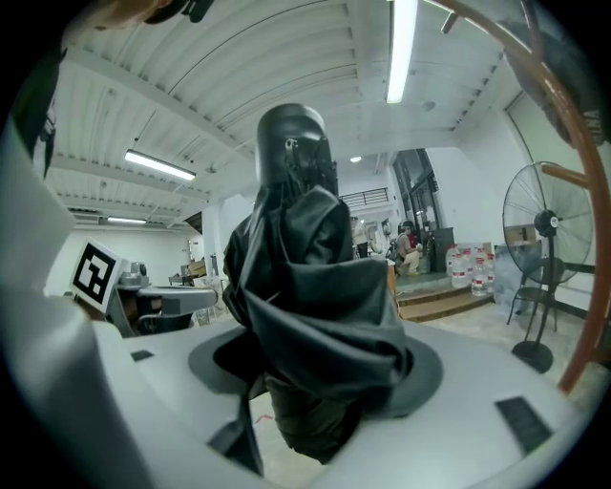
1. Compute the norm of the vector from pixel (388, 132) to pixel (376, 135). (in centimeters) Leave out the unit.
22.4
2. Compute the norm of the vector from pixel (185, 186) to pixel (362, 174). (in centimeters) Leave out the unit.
673.5
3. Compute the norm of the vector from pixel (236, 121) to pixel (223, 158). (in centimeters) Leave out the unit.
84.7
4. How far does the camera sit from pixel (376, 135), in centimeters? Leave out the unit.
202.4
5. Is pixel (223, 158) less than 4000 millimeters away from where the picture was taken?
yes
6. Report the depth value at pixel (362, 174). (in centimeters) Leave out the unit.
621.3
